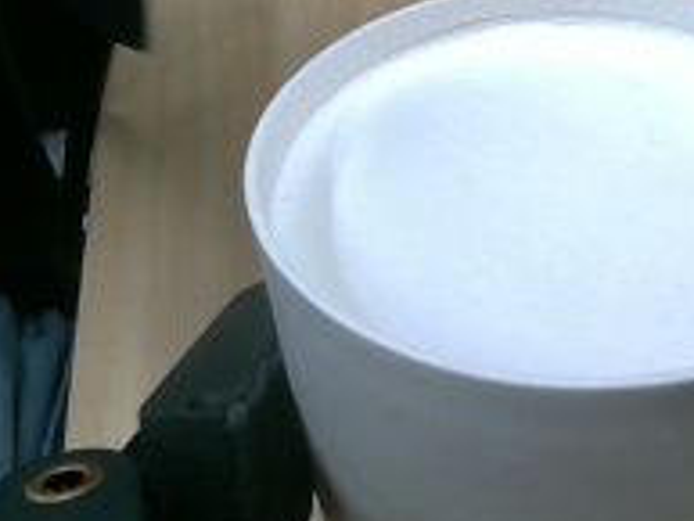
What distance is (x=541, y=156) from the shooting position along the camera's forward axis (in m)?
0.074

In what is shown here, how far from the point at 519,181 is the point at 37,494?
0.165 feet

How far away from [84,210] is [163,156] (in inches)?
2.31

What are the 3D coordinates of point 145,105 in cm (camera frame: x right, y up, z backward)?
(-8.2, 6.5, -35.3)

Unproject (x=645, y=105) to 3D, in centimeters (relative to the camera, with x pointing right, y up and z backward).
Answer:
(3.0, 1.6, -7.5)

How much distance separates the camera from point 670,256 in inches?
2.50

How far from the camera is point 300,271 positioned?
0.226ft

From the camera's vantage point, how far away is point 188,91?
35.0 centimetres

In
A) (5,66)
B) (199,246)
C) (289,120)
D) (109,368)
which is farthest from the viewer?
(5,66)

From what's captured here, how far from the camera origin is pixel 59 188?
0.363 metres

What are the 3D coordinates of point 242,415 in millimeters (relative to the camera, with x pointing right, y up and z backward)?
(-9, -14, -73)

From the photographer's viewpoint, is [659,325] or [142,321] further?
[142,321]

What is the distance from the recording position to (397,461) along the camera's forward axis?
0.210 ft

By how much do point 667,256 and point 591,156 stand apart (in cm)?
1.4

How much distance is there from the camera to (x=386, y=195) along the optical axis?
0.243 feet

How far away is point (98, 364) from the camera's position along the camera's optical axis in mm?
265

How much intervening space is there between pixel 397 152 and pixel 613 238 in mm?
23

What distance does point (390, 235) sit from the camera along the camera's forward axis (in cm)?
7.1

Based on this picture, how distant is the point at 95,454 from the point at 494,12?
61 millimetres

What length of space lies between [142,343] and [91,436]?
33 millimetres

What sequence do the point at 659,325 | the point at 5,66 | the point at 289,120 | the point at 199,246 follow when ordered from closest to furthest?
the point at 659,325
the point at 289,120
the point at 199,246
the point at 5,66

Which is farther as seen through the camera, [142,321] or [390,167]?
[142,321]

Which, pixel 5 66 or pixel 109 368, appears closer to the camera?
pixel 109 368
